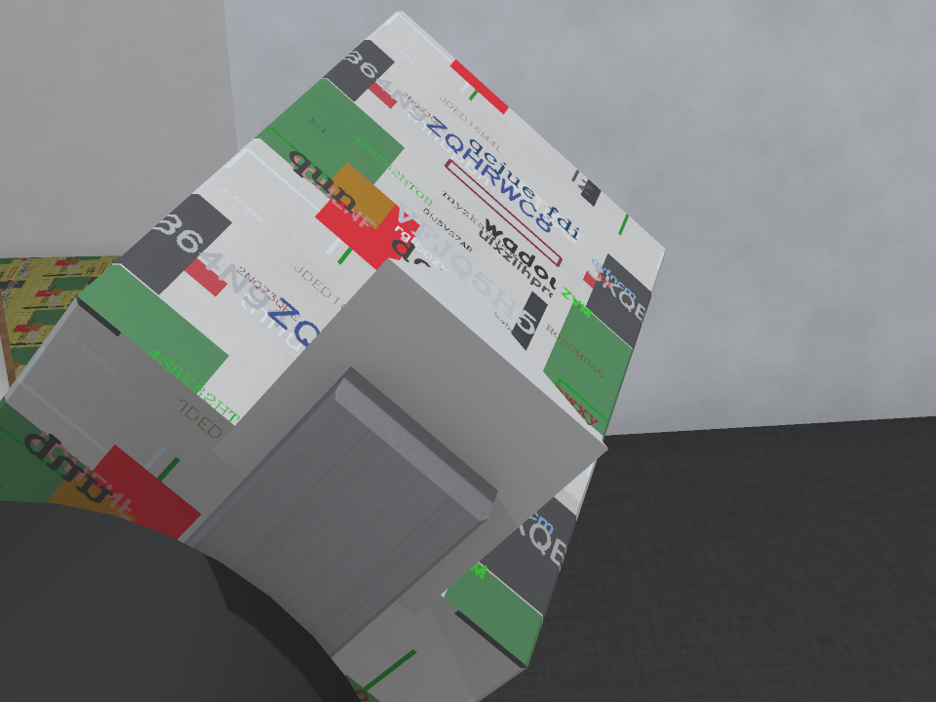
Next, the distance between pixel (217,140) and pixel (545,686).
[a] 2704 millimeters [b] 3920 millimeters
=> [a] 2704 millimeters
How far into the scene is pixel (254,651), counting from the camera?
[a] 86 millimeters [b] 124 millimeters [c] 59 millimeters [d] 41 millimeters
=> [b] 124 millimeters
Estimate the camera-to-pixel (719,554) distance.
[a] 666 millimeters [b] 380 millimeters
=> [a] 666 millimeters
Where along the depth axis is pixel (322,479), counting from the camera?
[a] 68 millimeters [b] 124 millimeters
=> [b] 124 millimeters
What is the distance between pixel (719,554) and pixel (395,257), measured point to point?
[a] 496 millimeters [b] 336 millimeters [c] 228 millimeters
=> [a] 496 millimeters
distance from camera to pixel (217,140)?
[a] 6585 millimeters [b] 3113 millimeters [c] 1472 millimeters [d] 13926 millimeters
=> [b] 3113 millimeters
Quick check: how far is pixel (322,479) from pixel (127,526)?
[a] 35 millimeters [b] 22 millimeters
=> [b] 22 millimeters
